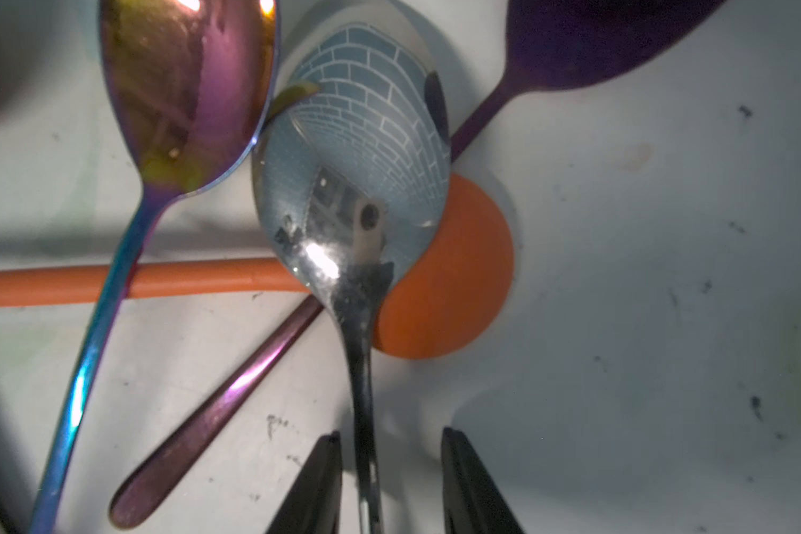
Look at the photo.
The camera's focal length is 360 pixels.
Query: Along the camera's left-right direction, which way would the silver metal spoon at pixel (353, 179) have to move to get farther from the iridescent rainbow metal spoon at pixel (187, 50): right or left?
Result: right
Query: In an unaltered print of this photo, which half, right or left, should you tell a friend to check for the iridescent rainbow metal spoon at pixel (187, 50)?
Result: left
Query: If a horizontal line sweeps up the photo from its bottom edge, which would it touch first, the silver metal spoon at pixel (353, 179) or the iridescent rainbow metal spoon at pixel (187, 50)?
Result: the silver metal spoon
